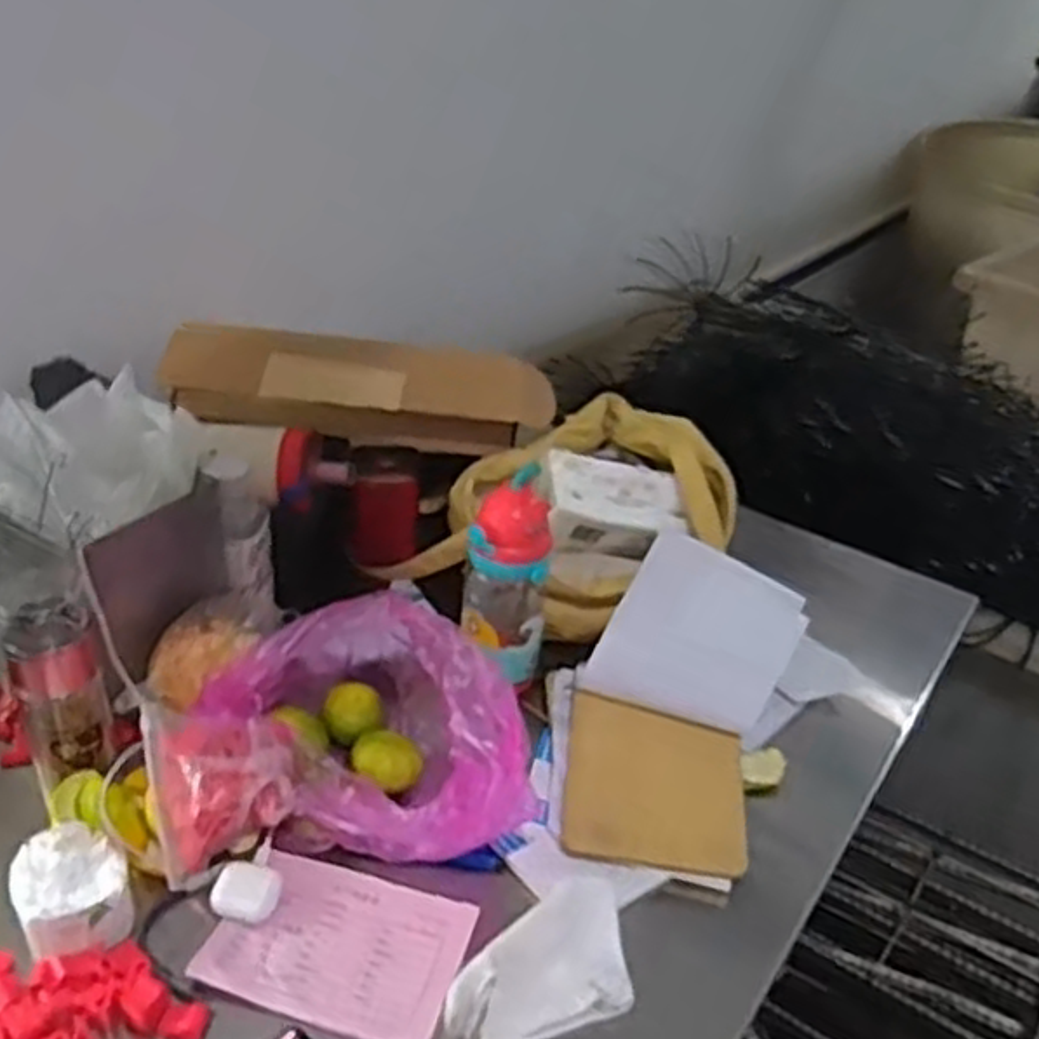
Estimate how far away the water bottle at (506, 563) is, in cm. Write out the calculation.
Edges: (536, 463), (513, 687)
Actual span ~ 19.9 cm
Span in pixels = sqrt((536 - 513)**2 + (687 - 463)**2) = 225 px
Focal length ~ 1100 px
Distance = focal length * actual span / span in pixels = 1100 * 19.9 / 225 = 97.3 cm
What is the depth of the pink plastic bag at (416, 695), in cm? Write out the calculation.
Edges: (294, 620), (468, 852)
Actual span ~ 23.1 cm
Span in pixels = sqrt((468 - 294)**2 + (852 - 620)**2) = 290 px
Distance = focal length * actual span / span in pixels = 1100 * 23.1 / 290 = 87.6 cm
